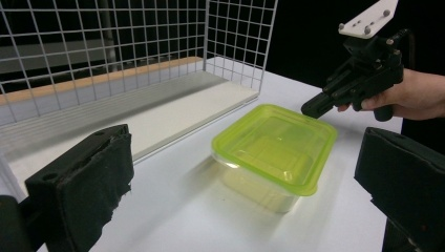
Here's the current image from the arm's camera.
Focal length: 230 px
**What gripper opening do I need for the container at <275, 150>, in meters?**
Maybe 0.118 m.

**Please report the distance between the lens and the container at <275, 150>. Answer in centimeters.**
Roughly 29.9 cm from the viewpoint.

